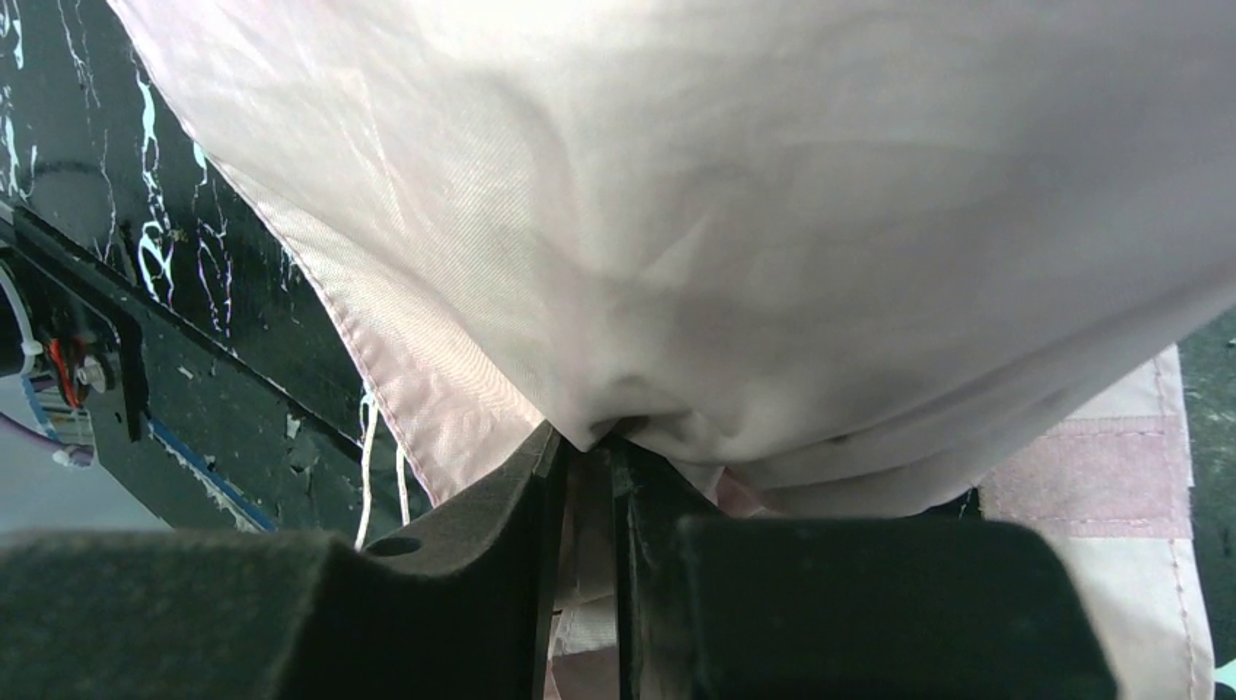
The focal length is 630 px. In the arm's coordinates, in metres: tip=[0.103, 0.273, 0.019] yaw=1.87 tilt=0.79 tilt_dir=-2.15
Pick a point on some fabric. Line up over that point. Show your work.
Fabric: pixel (805, 234)
Going straight down, the gripper lands at: (613, 414)
Offset right in the picture ≈ 0.048 m
Offset up in the picture ≈ 0.048 m
Picture right, in the arm's axes = (cos(yaw), sin(yaw)) = (cos(1.87), sin(1.87)) = (-0.295, 0.956)
Picture up, in the arm's axes = (-sin(yaw), cos(yaw)) = (-0.956, -0.295)
Move = offset right · picture right + offset up · picture up = 0.048 · (-0.295, 0.956) + 0.048 · (-0.956, -0.295) = (-0.060, 0.032) m
Goal = tip + move = (0.103, 0.273) + (-0.060, 0.032) = (0.043, 0.305) m
Distance to move = √((-0.060)² + 0.032²) = 0.068 m
Lined up to begin with (within 0.02 m)? 0.068 ≥ 0.02, so no
